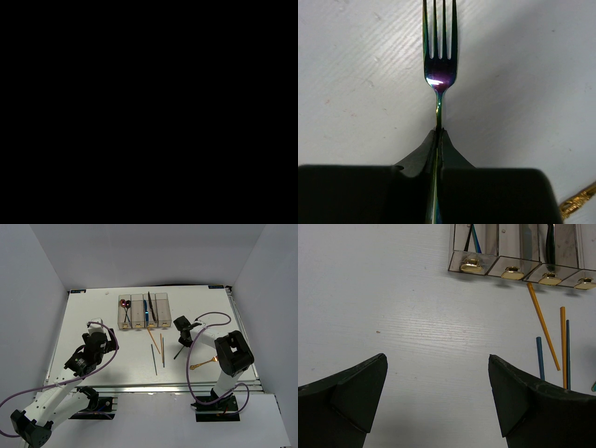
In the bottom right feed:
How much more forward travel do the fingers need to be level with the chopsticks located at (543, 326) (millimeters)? Approximately 171 mm.
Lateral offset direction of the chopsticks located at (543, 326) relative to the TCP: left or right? Right.
